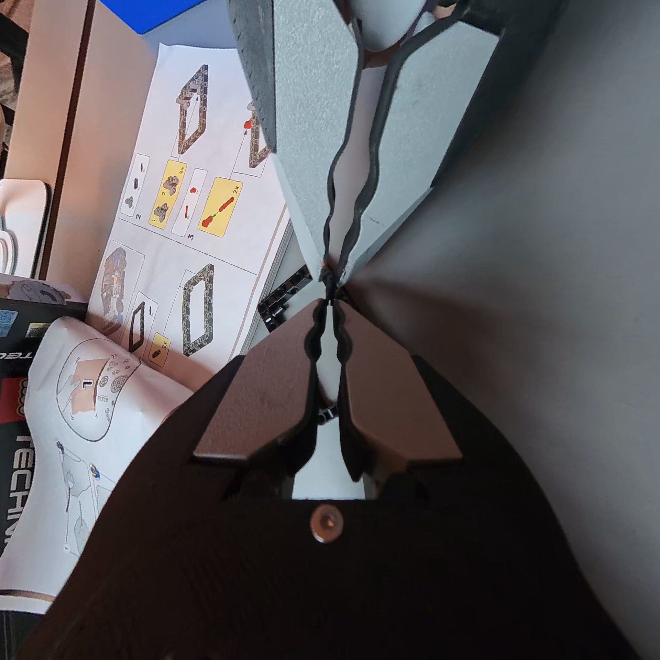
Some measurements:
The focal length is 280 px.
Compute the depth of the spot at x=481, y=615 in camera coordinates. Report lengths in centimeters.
4.0 centimeters
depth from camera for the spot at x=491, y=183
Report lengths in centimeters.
13.9 centimeters
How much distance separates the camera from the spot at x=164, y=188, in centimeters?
23.7 centimeters
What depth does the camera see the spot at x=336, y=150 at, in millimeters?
98 millimeters
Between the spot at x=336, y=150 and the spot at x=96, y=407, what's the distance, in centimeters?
21.9 centimeters
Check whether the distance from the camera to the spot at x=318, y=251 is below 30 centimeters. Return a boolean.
True
